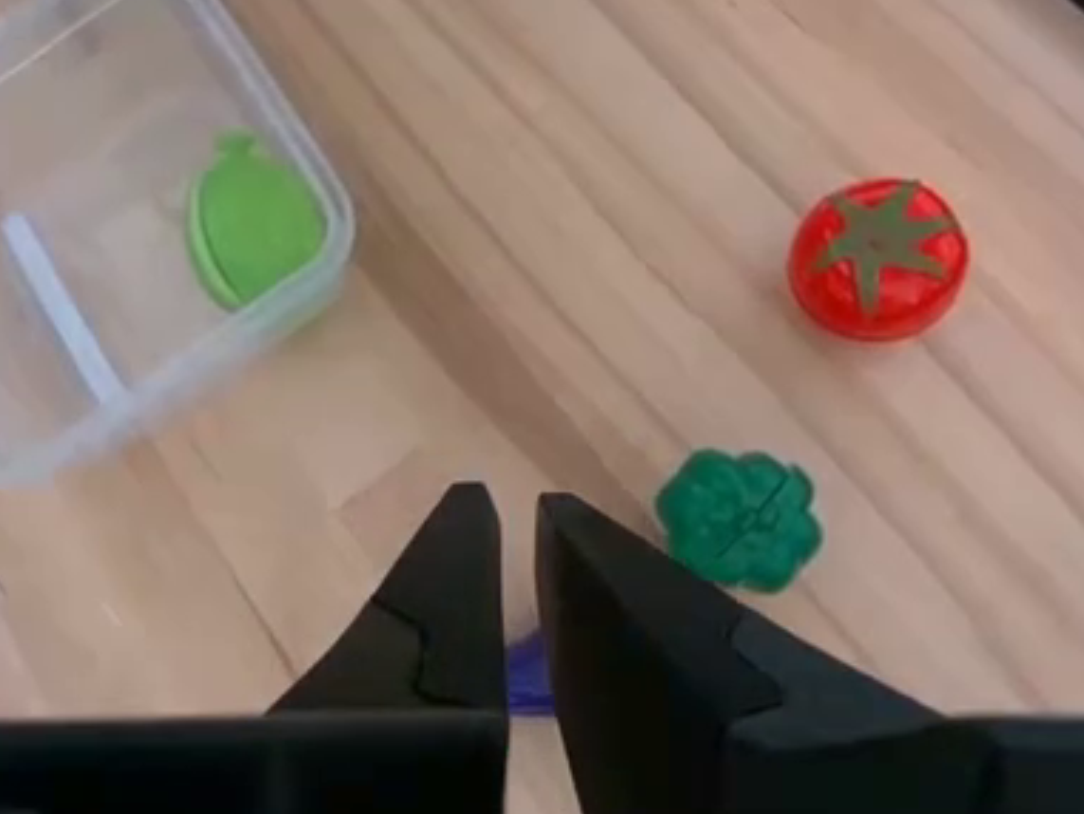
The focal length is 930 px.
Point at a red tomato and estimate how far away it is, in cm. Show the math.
Pixel: (877, 266)
Endpoints: (879, 180), (879, 340)
Apparent size = 340 - 180 = 160 px
Physical size: about 5.3 cm
Depth = focal length * physical size / apparent size = 930 * 5.3 / 160 = 30.8 cm
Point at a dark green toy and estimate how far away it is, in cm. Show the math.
Pixel: (732, 505)
Endpoints: (657, 515), (816, 525)
Apparent size = sqrt((816 - 657)^2 + (525 - 515)^2) = 159 px
Physical size: about 4.7 cm
Depth = focal length * physical size / apparent size = 930 * 4.7 / 159 = 27.5 cm
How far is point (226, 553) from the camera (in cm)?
36.1
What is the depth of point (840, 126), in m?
0.354
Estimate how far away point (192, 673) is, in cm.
35.3
